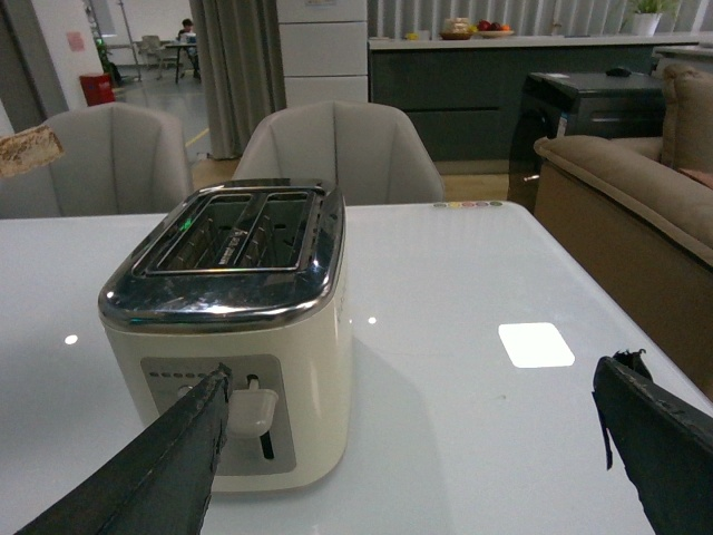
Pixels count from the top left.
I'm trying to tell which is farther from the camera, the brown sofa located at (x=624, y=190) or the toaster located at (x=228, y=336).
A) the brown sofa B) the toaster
A
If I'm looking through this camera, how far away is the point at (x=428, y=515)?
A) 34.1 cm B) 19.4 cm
A
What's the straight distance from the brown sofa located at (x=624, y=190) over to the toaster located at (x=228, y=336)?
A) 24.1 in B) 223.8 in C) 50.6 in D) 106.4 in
C
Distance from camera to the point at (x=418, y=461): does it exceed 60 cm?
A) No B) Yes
A
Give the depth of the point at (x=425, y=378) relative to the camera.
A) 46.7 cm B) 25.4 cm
A
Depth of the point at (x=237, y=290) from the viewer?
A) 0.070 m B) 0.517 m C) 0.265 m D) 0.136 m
C
